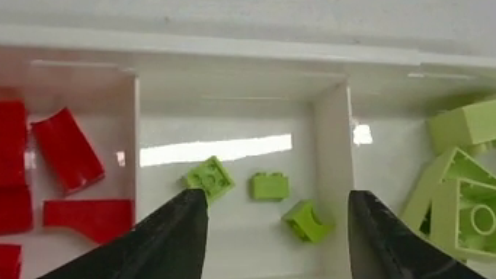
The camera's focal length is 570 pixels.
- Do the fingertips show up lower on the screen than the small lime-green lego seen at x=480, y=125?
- yes
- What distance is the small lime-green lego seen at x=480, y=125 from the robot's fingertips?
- 153 mm
